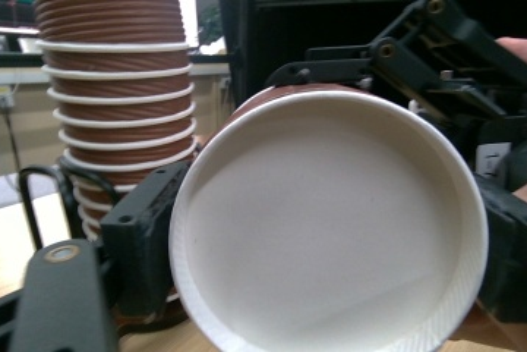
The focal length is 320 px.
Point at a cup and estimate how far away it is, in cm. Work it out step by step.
Position in the image: (330, 236)
Edge pixels: (172, 217), (485, 217)
Span in the image = 485 - 172 = 313 px
Physical span ≈ 7.5 cm
Depth = focal length · physical span / span in the image = 320 · 7.5 / 313 = 7.7 cm
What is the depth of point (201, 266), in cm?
8.4
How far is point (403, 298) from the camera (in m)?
0.081
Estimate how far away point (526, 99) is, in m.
0.131
